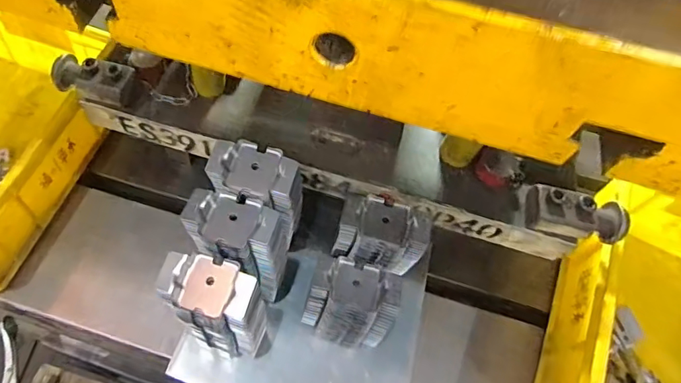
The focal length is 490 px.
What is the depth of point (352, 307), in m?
0.509
